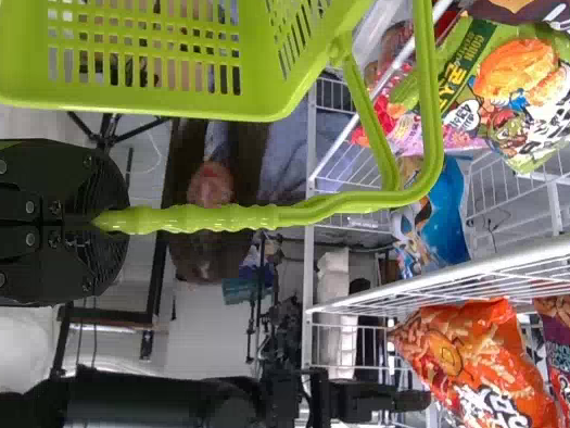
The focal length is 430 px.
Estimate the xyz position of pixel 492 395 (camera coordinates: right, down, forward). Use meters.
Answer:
(0.269, 0.236, 0.553)

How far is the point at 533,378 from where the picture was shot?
0.519 meters

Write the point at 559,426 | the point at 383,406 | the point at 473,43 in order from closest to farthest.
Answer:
1. the point at 473,43
2. the point at 559,426
3. the point at 383,406

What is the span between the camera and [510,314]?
1.735 feet

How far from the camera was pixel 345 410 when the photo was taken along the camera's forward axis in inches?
24.26

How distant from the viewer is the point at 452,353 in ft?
1.944

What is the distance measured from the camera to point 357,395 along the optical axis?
62.3cm

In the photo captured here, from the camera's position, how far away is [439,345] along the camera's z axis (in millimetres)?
614

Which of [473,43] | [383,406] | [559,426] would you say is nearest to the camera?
[473,43]

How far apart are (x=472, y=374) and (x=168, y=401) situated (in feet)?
1.300

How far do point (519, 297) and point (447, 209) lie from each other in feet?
0.639

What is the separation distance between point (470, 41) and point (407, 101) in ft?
0.282

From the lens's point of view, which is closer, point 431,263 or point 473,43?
point 473,43

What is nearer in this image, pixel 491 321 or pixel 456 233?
pixel 491 321

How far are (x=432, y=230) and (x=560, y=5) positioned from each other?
0.397m

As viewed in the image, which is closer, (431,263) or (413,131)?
(413,131)

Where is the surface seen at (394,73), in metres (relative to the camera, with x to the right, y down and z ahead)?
(0.134, -0.172, 0.528)

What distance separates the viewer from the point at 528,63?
423mm

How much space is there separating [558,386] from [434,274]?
0.229m

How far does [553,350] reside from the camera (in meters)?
0.473

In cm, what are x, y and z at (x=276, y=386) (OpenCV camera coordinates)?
(-1.2, 24.2, 59.4)

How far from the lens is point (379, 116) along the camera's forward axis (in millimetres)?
553

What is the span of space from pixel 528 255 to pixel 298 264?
10.980 feet
